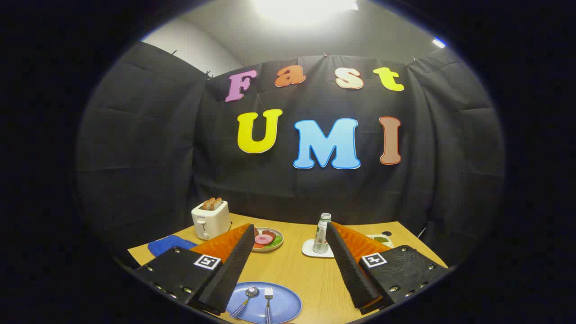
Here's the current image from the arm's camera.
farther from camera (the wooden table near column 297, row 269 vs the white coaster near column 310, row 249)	the white coaster
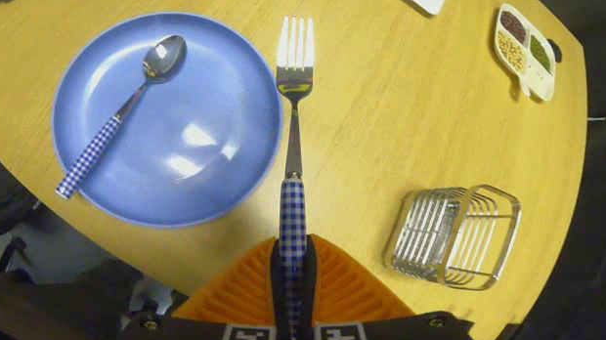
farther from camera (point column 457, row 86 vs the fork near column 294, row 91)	point column 457, row 86
